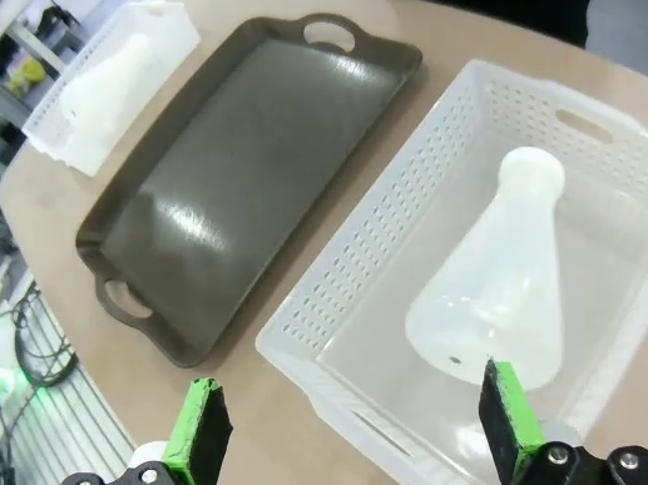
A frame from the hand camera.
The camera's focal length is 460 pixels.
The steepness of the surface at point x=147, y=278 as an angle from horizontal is 1 degree.
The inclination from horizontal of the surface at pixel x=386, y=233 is 86 degrees.
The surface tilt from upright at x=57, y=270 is 90 degrees.
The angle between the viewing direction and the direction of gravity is 33 degrees.
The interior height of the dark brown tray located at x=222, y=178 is 2.4 cm.
